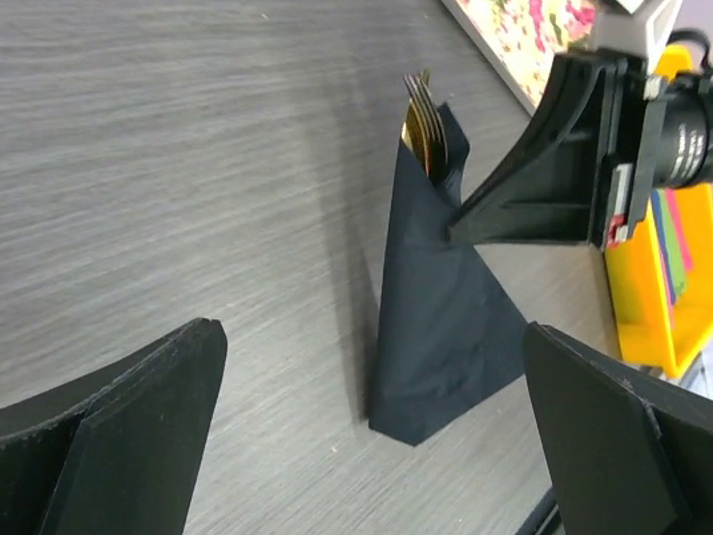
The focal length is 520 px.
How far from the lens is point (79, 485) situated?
79 mm

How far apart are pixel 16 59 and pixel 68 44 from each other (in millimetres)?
23

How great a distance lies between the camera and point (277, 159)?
313mm

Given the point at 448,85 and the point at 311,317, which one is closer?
the point at 311,317

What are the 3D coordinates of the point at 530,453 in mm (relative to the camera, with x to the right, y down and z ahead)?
(158, 169, 465)

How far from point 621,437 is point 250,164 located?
0.836ft

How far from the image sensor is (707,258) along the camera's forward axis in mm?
697

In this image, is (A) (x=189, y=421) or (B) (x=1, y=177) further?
(B) (x=1, y=177)

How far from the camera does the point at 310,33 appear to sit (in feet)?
1.10

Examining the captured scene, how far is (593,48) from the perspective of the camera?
27.3 cm

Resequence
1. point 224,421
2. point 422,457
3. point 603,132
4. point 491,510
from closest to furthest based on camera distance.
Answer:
point 603,132, point 224,421, point 422,457, point 491,510

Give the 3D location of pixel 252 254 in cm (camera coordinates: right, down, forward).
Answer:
(-5.8, -0.7, 29.8)

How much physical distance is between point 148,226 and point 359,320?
0.14 meters

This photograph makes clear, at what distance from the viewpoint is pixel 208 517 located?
0.886ft

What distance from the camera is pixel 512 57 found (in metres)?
0.48

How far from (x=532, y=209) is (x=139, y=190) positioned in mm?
209

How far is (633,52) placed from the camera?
0.25 metres

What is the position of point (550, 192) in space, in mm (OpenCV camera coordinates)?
(108, -42, 286)

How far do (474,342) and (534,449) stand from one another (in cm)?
16.5

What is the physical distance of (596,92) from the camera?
253 mm

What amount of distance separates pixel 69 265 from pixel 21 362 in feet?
0.15

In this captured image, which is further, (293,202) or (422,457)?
(422,457)

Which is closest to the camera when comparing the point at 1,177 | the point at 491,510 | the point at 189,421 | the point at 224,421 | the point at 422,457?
the point at 189,421
